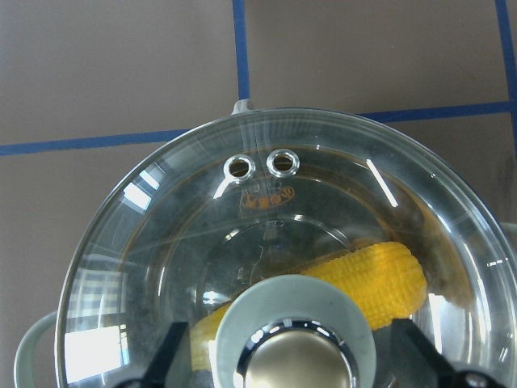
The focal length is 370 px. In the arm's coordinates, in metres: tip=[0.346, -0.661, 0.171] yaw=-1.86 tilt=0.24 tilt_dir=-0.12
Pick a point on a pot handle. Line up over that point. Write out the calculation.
Pot handle: pixel (45, 323)
Where the gripper would land: (288, 331)
Offset right in the image ~ -0.139 m
Offset up in the image ~ -0.005 m (measured in the arm's xy plane; from this camera angle, the point appears above the landing spot)
Image right, in the arm's axes = (cos(yaw), sin(yaw)) = (cos(-1.86), sin(-1.86)) = (-0.285, -0.958)
Image up, in the arm's axes = (-sin(yaw), cos(yaw)) = (0.958, -0.285)
Move = offset right * image right + offset up * image up = -0.139 * (-0.285, -0.958) + (-0.005) * (0.958, -0.285) = (0.035, 0.135) m
Target = tip + move = (0.346, -0.661) + (0.035, 0.135) = (0.381, -0.526) m
Length of the move = sqrt(0.035**2 + 0.135**2) = 0.139 m
Lined up already (within 0.02 m)? 0.139 >= 0.02, so no
